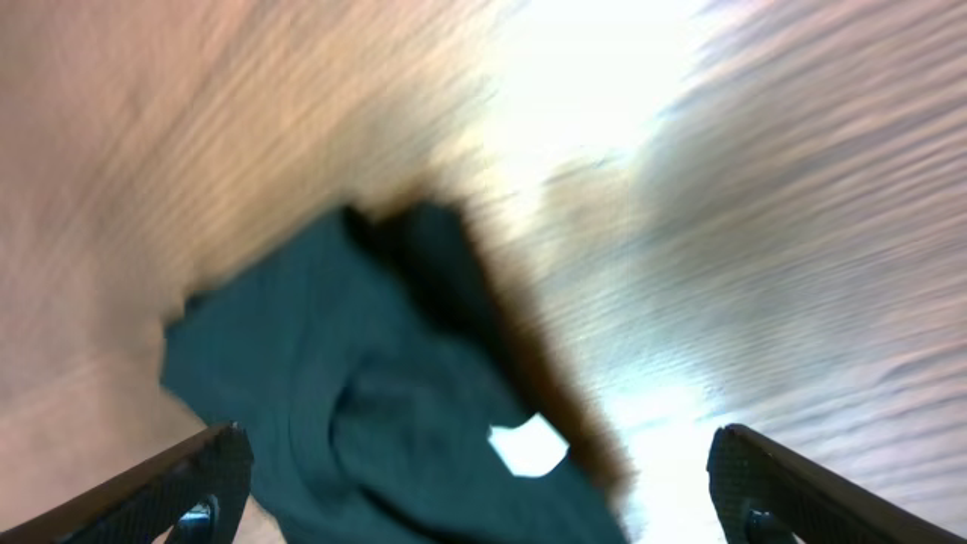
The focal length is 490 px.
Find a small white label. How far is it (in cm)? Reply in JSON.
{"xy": [529, 446], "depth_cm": 23.5}
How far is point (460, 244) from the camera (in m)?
0.243
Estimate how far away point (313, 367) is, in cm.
26.0
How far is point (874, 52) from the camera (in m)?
0.169
